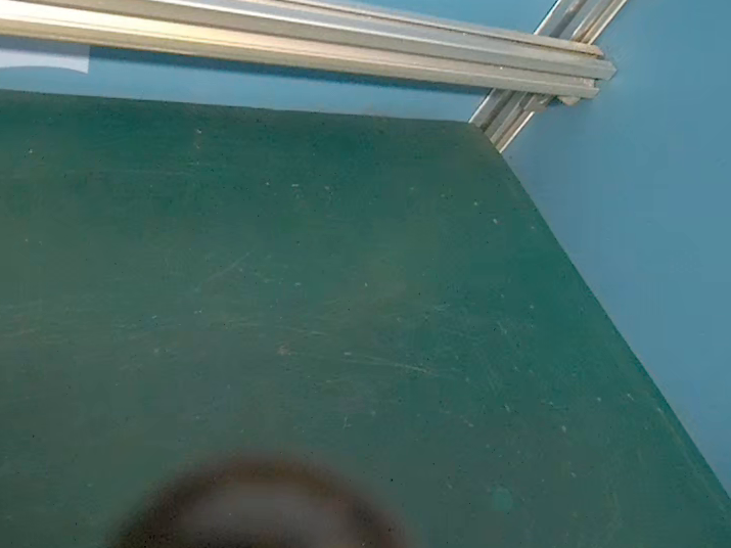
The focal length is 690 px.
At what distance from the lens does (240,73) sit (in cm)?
48.9

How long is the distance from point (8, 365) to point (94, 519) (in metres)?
0.079

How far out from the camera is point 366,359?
0.420m

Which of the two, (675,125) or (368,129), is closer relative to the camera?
(368,129)

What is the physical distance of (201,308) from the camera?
37.4 centimetres

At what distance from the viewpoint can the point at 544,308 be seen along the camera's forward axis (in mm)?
557

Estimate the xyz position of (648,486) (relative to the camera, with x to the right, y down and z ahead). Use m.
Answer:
(0.195, 0.143, 0.501)

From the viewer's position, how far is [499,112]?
0.677m

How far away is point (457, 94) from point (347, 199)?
18.5 centimetres

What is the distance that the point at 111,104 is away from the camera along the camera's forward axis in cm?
43.0

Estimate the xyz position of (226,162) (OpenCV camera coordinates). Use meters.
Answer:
(-0.094, -0.065, 0.457)

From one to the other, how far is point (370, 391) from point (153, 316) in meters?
0.135

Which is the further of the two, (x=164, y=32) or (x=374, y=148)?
(x=374, y=148)

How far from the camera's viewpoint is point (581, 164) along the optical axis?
66.9 cm

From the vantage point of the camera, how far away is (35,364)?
0.300 meters

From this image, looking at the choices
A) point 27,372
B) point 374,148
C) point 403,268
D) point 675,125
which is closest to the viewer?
point 27,372

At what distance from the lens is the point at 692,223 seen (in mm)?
606

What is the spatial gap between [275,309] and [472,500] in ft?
0.511

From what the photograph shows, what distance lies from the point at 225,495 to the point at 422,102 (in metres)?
0.399

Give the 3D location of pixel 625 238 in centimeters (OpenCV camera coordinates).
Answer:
(21.7, -2.1, 64.3)

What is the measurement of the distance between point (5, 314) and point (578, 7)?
52.2 cm

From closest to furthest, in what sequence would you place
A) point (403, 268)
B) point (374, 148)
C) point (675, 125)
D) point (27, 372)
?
point (27, 372)
point (403, 268)
point (374, 148)
point (675, 125)
